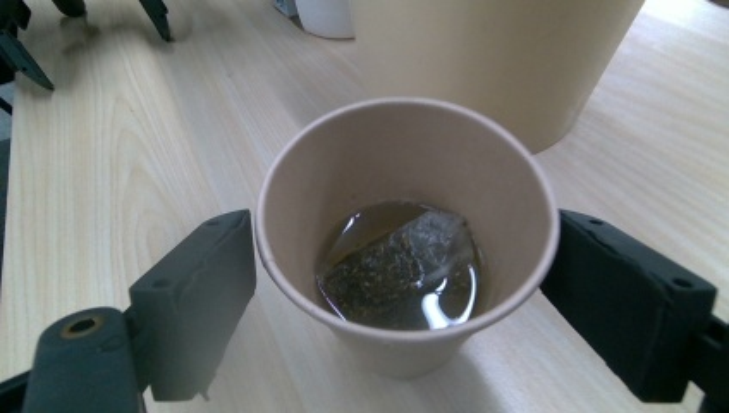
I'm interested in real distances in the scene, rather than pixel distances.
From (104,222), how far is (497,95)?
212 mm

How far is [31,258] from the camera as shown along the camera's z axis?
0.627 ft

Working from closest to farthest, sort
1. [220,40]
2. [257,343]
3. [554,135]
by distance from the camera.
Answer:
[257,343] → [554,135] → [220,40]

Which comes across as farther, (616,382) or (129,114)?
(129,114)

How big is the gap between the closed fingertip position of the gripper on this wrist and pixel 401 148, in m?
0.030

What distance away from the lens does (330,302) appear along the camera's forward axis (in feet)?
0.385

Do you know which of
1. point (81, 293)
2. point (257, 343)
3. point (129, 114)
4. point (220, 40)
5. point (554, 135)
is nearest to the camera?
point (257, 343)

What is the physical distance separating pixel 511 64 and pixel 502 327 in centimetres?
10.8

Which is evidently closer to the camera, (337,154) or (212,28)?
(337,154)

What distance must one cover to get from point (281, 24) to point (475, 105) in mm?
216

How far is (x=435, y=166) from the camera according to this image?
0.419 feet

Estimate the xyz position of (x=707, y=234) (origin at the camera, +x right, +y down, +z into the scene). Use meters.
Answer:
(0.157, 0.013, 0.169)

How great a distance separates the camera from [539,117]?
7.18 inches

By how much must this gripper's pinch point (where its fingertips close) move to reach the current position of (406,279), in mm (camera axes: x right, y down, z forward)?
(6, 18, 15)

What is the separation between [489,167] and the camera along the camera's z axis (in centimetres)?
9.6

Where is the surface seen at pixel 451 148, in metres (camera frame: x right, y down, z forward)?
(0.025, -0.016, 0.106)

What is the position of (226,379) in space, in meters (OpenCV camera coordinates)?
(-0.055, 0.069, 0.148)

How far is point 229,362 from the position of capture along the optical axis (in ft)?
0.499

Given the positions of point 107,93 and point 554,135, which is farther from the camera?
point 107,93

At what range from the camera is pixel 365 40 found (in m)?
0.194

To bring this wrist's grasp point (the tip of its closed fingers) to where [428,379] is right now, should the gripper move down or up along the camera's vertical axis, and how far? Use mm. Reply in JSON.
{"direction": "down", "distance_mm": 60}

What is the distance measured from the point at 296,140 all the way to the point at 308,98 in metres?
0.167

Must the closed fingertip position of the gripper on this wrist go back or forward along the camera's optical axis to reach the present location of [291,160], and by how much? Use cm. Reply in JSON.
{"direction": "back", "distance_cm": 2.0}

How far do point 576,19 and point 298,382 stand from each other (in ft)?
0.576

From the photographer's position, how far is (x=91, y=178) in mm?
223

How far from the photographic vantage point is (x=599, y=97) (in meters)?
0.230

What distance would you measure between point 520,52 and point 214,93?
0.206 metres
